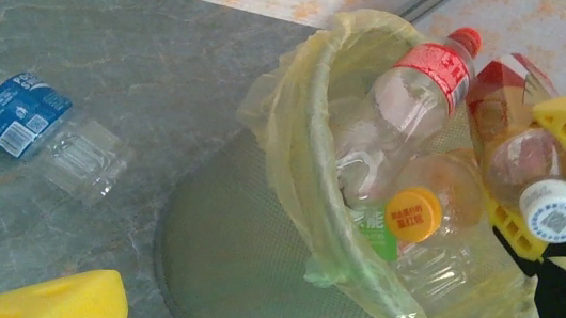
**Suppose a bug flipped the camera feed horizontally. Would the white cap seen at (550, 204) then show up to the left or right of the red-and-tan label seen at (437, 60)?**
left

**Dragging the mouse pointer from the red-and-tan label seen at (437, 60) to the white cap seen at (550, 204) in this image, which way would it move, right or left?**
right

**If you covered the right half of this photo with your hand, would most of the red cap seen at (468, 37) still be visible?**
no

**If the photo were a map with north at the top, would the red-and-tan label seen at (437, 60) be south of the white cap seen at (550, 204)?**
no

